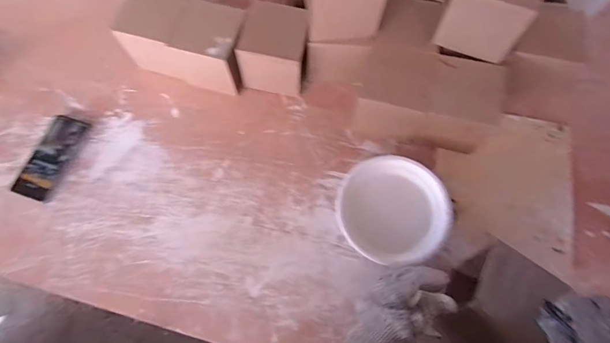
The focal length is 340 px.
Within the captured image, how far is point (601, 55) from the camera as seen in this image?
2.145 feet

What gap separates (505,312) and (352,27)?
1.519 feet

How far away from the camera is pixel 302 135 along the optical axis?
2.089 feet

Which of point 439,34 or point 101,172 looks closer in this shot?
point 439,34

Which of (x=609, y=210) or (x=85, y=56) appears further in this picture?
(x=85, y=56)

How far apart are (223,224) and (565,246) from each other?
1.856 ft

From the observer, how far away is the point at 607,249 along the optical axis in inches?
21.49

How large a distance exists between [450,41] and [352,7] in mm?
165

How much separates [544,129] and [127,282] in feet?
2.545

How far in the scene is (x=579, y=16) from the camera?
575mm

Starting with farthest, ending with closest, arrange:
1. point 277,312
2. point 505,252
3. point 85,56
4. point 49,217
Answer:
point 85,56
point 49,217
point 277,312
point 505,252

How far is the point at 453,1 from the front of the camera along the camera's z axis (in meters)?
0.491

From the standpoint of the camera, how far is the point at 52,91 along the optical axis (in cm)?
67.8

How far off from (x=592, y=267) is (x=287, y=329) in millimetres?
494

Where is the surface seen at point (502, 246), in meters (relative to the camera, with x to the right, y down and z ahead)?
(0.260, 0.099, 0.444)

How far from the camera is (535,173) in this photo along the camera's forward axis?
59.0 centimetres

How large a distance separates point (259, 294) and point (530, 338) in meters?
0.363

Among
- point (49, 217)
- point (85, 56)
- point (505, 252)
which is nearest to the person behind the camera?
point (505, 252)

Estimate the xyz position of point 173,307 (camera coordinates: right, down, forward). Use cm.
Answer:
(-21.0, 21.7, 53.8)

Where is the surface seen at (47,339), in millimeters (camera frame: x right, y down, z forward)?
(-894, 582, 1172)

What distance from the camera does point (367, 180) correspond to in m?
0.562

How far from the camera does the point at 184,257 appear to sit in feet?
1.863

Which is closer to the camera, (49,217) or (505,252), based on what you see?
(505,252)
